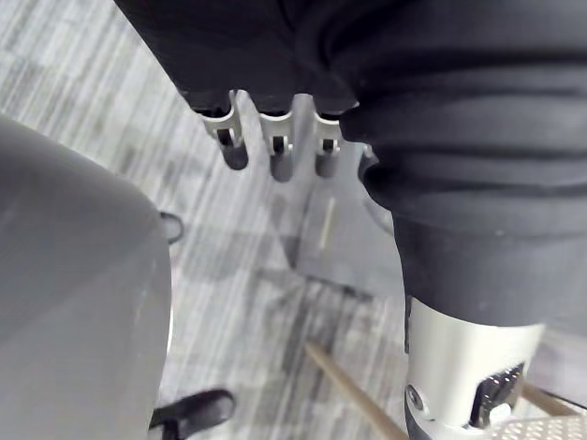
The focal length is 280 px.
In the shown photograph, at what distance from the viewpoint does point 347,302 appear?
671mm

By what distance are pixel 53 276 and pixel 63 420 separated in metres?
0.050

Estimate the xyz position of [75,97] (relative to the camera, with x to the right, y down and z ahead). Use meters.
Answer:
(-0.398, -0.223, 0.546)

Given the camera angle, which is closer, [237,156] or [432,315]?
[432,315]

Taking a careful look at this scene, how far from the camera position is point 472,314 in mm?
60

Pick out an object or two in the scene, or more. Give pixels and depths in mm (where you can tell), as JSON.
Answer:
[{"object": "basket", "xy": [548, 432]}, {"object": "chair leg", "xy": [351, 390], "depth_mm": 440}]

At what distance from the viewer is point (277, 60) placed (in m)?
0.082

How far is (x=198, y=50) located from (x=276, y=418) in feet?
2.284

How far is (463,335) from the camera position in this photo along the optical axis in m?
0.063

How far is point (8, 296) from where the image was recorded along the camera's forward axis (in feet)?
0.281

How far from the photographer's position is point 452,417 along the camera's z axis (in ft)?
0.259

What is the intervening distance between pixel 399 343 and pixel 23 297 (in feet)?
2.508

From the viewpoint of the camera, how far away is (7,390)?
83mm

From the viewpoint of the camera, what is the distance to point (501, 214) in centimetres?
4.6

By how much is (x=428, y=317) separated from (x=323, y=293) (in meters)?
0.606

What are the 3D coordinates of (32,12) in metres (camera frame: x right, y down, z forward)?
(-0.477, -0.378, 0.540)

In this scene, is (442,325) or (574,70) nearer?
(574,70)

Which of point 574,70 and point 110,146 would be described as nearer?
point 574,70
